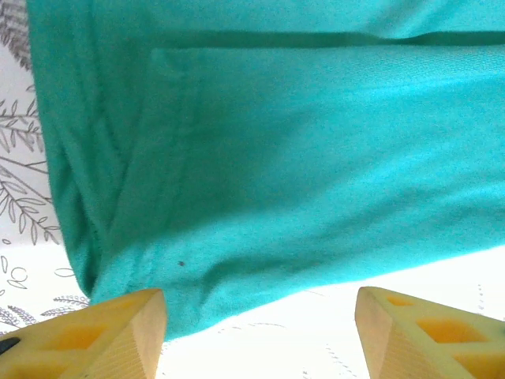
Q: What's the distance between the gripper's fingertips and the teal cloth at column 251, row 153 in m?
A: 0.061 m away.
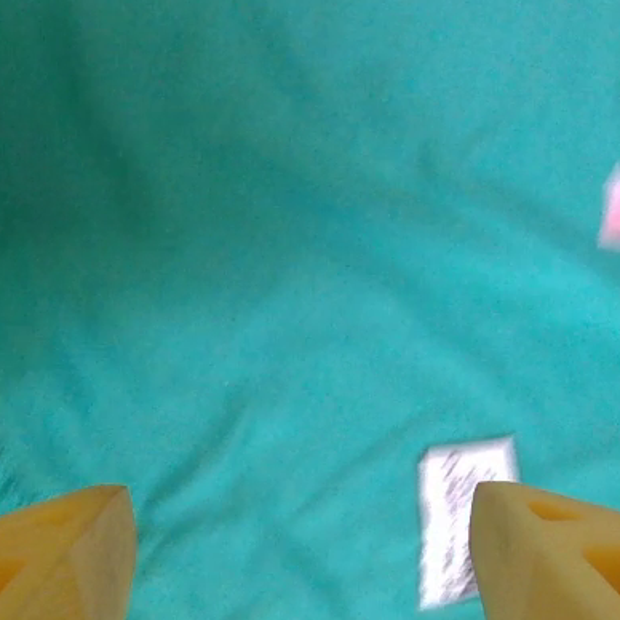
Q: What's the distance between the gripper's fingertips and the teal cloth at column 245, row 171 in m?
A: 0.096 m away.
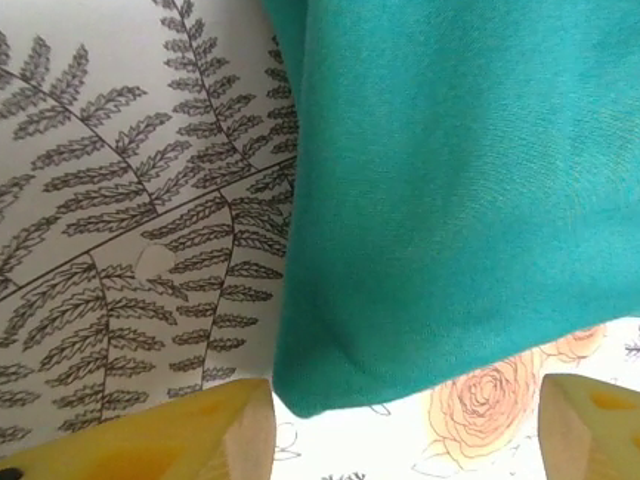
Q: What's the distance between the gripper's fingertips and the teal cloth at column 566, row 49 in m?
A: 0.068 m away.
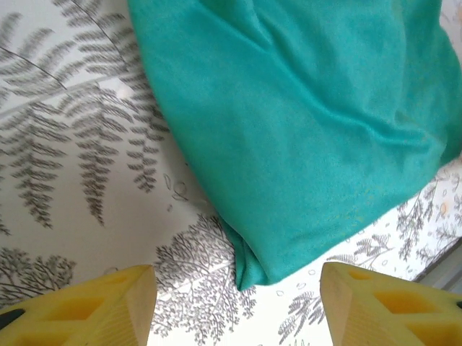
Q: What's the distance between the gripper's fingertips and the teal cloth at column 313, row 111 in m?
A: 0.092 m away.
